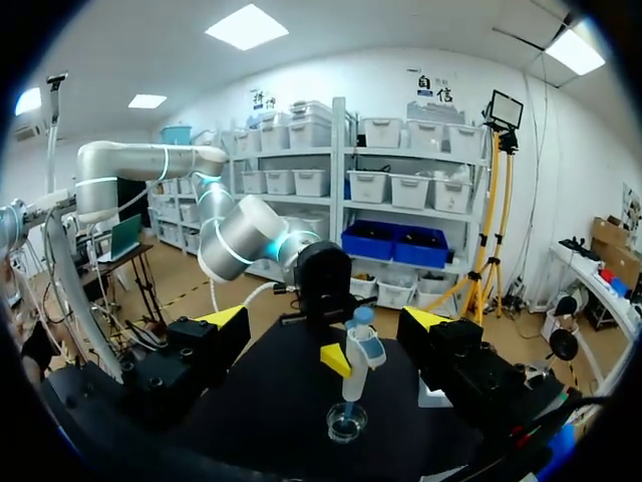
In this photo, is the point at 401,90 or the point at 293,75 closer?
the point at 401,90

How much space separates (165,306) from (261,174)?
5.588 feet

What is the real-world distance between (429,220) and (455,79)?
152.7cm

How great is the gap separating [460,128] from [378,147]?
0.656 metres

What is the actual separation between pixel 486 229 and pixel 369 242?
0.901 m

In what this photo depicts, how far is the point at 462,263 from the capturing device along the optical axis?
1.476m

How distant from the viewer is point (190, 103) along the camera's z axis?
2.765 m

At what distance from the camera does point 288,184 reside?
74.39 inches

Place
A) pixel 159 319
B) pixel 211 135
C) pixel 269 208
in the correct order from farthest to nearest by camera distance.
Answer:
pixel 211 135 > pixel 159 319 > pixel 269 208

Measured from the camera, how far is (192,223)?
2609 millimetres

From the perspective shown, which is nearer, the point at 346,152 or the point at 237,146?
the point at 346,152

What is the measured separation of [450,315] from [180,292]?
272.0 centimetres

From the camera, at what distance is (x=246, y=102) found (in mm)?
2329

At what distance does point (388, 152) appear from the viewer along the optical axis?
1.396 meters

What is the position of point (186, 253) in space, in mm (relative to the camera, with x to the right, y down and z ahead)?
(-2289, 307, 2929)

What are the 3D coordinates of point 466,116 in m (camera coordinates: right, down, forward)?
(1.365, -1.136, 1.467)

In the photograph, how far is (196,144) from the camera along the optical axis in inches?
88.81

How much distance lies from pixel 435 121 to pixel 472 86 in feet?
2.101

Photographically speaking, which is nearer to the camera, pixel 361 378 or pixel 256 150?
pixel 361 378

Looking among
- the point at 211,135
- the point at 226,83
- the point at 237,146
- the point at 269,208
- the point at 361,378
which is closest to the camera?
the point at 361,378

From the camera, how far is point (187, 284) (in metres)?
2.074

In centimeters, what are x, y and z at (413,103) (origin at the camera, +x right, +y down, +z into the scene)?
(85.8, -127.2, 164.4)

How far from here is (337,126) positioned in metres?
1.499
